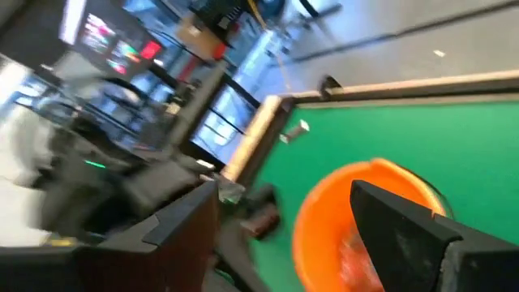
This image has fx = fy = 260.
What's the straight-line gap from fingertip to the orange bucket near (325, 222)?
About 26.7 centimetres.
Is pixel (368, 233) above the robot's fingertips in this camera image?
No.
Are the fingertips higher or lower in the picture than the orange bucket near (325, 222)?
Higher.
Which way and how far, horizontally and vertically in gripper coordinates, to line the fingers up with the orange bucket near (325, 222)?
Right by 7.1 centimetres, down by 16.3 centimetres.
